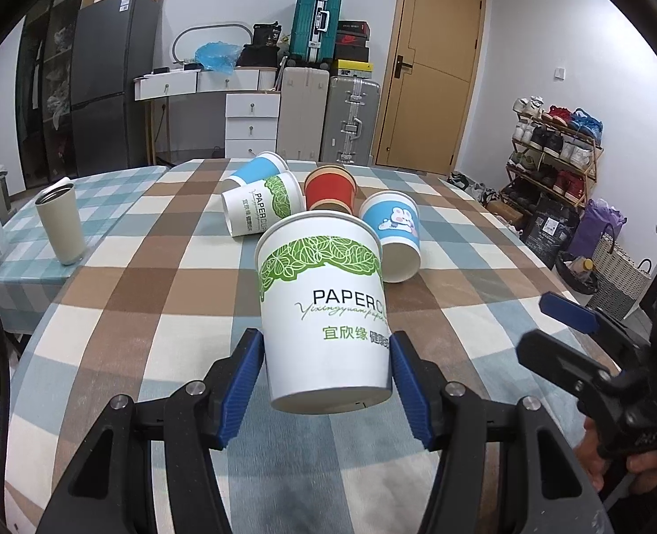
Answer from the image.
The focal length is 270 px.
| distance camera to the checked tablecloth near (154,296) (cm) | 23.5 |
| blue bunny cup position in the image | (394,233) |
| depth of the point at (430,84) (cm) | 211.3 |
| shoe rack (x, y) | (550,158) |
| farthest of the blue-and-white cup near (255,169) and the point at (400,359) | blue-and-white cup near (255,169) |
